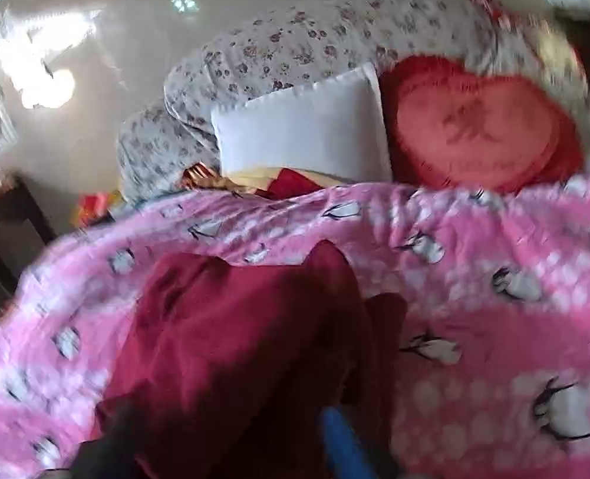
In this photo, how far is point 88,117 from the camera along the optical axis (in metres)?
1.294

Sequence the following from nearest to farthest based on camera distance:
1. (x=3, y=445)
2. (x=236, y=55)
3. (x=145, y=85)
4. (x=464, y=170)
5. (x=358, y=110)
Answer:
(x=3, y=445) < (x=464, y=170) < (x=358, y=110) < (x=236, y=55) < (x=145, y=85)

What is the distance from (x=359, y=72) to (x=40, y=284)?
0.788m

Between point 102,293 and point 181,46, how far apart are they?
1011 millimetres

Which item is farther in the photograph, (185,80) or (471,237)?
(185,80)

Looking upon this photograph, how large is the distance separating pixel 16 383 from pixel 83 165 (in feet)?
4.440

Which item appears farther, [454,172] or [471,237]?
[454,172]

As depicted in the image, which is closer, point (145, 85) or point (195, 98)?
point (195, 98)

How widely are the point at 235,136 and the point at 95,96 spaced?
0.854 m

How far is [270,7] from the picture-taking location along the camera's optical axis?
3.170 feet

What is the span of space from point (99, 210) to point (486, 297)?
4.694ft

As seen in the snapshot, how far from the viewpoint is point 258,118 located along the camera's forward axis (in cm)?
78.3

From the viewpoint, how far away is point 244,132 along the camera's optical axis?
0.794m

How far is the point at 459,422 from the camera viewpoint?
193 millimetres

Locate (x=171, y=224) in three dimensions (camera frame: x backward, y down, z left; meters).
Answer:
(-0.506, -0.026, 0.177)

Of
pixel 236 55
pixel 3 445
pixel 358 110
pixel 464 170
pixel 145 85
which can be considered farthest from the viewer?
pixel 145 85

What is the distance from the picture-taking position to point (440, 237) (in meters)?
0.363

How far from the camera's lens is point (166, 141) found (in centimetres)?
94.5

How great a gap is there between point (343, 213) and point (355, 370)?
0.265 m

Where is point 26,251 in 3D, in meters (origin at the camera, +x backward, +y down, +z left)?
(-1.805, -0.002, 1.641)

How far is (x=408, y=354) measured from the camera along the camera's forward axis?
24.5 centimetres

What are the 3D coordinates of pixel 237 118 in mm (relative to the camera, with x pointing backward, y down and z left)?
(-820, -290, 124)

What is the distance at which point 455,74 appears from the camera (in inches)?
27.34
